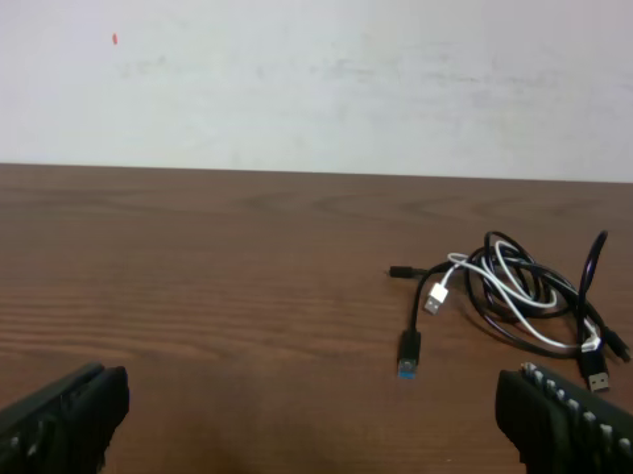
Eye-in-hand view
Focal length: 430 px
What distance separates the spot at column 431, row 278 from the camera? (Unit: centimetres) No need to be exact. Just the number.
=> 42
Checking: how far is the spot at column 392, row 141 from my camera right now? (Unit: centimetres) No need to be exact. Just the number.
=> 60
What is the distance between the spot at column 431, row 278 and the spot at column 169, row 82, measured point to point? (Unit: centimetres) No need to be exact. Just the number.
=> 40
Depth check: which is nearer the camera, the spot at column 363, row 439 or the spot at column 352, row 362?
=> spot at column 363, row 439
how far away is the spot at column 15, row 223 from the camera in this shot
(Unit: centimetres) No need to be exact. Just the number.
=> 46
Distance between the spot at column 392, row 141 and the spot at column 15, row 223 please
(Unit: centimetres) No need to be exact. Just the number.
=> 47
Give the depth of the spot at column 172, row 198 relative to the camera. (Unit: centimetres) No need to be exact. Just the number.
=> 53
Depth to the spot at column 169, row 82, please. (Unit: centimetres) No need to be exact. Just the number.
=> 54
